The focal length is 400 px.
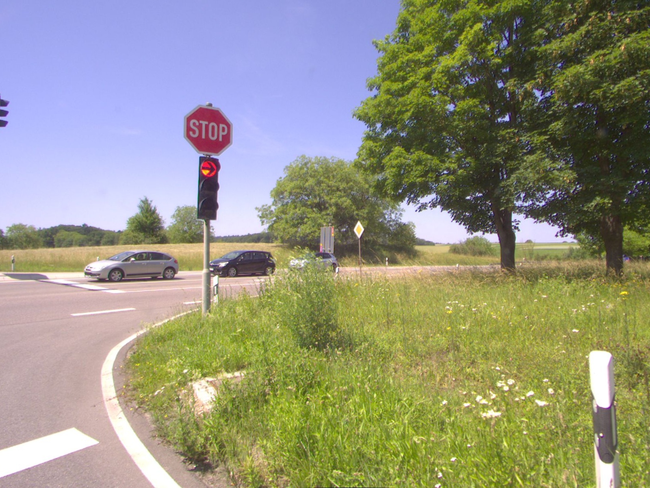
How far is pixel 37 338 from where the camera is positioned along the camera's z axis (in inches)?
292

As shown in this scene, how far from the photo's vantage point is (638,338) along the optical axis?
5493 mm

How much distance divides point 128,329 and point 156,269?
528 inches

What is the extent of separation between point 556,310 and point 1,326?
1102 cm

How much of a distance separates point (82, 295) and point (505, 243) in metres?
15.5

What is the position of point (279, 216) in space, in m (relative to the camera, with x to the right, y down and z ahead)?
(-5.81, -3.45, 51.76)

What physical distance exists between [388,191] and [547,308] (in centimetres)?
870

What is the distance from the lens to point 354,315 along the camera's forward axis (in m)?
7.09

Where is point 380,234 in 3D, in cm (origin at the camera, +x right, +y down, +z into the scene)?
(817, -133, 5772)

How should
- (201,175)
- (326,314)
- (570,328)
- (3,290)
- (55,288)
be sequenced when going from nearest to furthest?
1. (326,314)
2. (570,328)
3. (201,175)
4. (3,290)
5. (55,288)

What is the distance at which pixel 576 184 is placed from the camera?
1070 cm

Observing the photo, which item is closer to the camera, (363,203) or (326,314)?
(326,314)

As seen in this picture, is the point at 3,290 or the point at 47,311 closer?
the point at 47,311

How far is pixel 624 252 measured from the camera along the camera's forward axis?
43.7 ft

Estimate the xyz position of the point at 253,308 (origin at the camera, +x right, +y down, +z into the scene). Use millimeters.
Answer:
(-1334, 1178, 7605)

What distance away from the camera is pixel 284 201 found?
57.9 meters

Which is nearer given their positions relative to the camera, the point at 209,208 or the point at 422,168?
the point at 209,208

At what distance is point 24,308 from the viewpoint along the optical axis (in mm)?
11128

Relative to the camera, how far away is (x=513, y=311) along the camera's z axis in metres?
7.10

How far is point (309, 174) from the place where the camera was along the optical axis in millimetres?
52396

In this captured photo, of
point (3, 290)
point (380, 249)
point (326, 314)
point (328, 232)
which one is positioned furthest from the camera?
point (380, 249)

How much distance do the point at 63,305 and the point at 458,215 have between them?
12985mm

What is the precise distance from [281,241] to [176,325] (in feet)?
140
